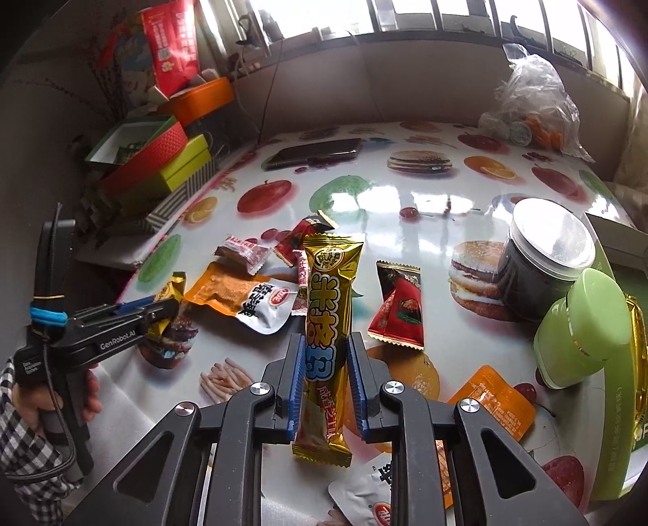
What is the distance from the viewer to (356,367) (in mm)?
93

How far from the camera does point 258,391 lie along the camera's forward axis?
0.254ft

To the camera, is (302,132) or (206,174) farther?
(302,132)

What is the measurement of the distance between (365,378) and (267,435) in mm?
41

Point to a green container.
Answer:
[583,328]

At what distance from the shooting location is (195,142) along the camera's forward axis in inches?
16.70

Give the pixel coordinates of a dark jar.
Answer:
[546,259]

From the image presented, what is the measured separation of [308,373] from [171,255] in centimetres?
28.5

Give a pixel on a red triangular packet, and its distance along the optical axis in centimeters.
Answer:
(399,312), 15.3 centimeters

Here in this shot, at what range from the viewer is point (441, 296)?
0.550 feet

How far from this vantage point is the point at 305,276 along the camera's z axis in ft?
0.615

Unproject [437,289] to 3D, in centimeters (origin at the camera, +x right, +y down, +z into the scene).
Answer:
(8.6, 1.0, 17.3)

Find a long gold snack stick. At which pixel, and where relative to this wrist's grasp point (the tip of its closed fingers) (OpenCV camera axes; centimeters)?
(329, 308), offset (0.2, -2.0, -0.6)

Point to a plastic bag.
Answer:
(534,105)

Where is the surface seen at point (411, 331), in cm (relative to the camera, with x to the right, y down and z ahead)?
(5.6, 3.5, 14.9)

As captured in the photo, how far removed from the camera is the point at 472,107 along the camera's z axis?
14.78 inches

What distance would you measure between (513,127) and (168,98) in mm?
720

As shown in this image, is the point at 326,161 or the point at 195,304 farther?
the point at 326,161

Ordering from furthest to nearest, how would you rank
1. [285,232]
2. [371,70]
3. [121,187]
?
[371,70], [121,187], [285,232]

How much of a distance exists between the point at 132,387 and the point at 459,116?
27.80 inches

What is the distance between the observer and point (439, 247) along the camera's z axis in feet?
0.648

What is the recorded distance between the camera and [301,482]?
11.0 centimetres
